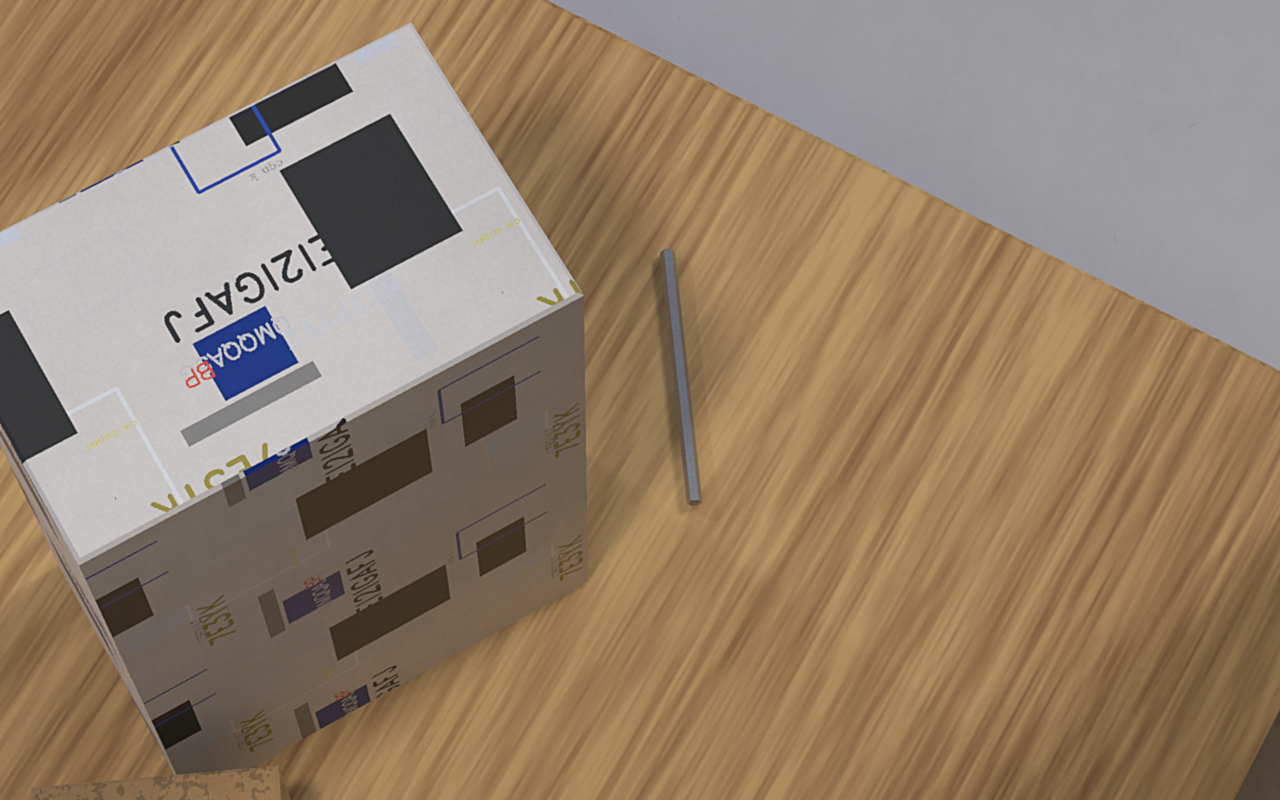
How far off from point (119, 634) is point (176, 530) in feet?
0.127

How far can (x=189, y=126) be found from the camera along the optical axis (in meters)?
0.790

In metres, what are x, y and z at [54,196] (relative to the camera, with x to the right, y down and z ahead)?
(-0.140, -0.049, 0.782)

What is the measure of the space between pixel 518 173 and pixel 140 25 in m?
0.101

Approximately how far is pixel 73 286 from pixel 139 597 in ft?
0.193

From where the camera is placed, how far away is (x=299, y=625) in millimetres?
665

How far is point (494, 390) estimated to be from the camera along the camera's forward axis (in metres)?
0.611

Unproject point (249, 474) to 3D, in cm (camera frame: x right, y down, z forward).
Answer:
(-6.9, 1.3, 58.1)

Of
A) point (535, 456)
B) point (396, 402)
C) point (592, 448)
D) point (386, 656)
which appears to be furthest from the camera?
point (592, 448)

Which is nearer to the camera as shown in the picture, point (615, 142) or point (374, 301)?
point (374, 301)

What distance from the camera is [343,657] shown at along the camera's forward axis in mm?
699

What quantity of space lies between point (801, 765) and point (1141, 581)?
90mm

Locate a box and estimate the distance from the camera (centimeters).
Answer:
(298, 405), 58.5 centimeters

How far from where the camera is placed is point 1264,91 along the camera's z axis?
1.848m

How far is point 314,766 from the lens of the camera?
0.731 m

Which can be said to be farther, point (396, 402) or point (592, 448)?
point (592, 448)

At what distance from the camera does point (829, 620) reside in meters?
0.745

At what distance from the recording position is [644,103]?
0.793 m
